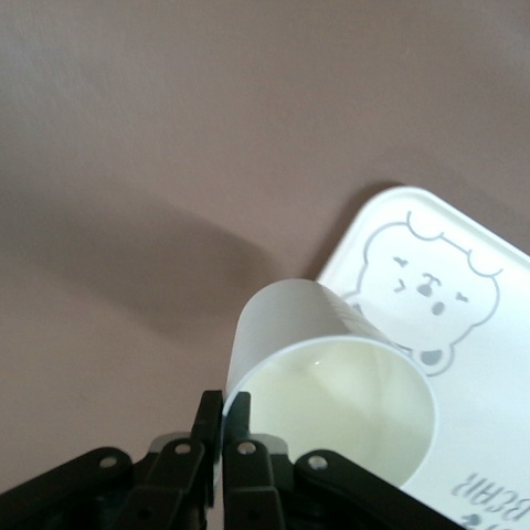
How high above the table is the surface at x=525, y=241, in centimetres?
0.0 centimeters.

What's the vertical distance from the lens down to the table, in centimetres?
26.7 centimeters.

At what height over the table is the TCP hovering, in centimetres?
11.9 centimeters.

